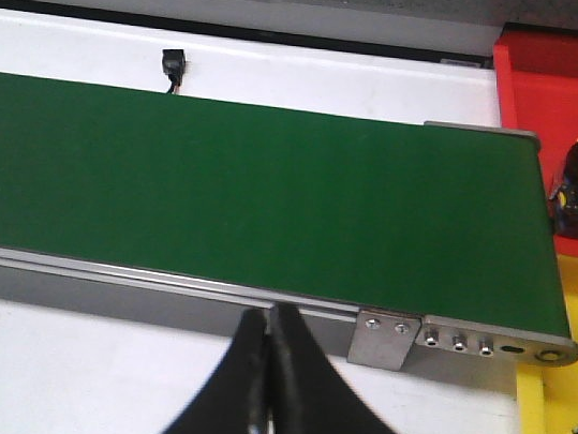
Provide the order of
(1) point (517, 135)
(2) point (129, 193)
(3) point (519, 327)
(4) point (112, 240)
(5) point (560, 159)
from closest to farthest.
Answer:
(3) point (519, 327), (4) point (112, 240), (2) point (129, 193), (1) point (517, 135), (5) point (560, 159)

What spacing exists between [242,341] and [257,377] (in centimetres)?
1.2

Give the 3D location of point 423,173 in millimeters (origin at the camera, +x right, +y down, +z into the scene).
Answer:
(87, -29, 348)

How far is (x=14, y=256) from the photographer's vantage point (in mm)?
305

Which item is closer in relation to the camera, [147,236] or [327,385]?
[327,385]

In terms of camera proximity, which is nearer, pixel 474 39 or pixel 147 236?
pixel 147 236

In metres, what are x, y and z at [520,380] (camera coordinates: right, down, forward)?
(0.130, 0.092, 0.308)

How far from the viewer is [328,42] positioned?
0.539 meters

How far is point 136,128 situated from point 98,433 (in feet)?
0.643

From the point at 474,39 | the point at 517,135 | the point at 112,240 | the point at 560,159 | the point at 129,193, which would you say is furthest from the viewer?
the point at 474,39

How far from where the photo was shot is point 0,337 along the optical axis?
0.343m

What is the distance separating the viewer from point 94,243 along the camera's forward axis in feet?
1.003

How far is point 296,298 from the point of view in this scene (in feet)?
0.957

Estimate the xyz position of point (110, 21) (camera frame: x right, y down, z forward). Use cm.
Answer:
(-19.2, -21.0, 56.0)

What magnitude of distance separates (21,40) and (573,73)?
544 millimetres

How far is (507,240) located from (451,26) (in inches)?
10.46

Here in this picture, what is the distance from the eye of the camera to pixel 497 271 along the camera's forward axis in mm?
304

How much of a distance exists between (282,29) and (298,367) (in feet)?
1.638

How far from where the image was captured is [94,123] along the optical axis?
0.365 m

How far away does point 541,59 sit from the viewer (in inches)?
19.83

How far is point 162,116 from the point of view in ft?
1.218

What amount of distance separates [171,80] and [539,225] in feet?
1.128
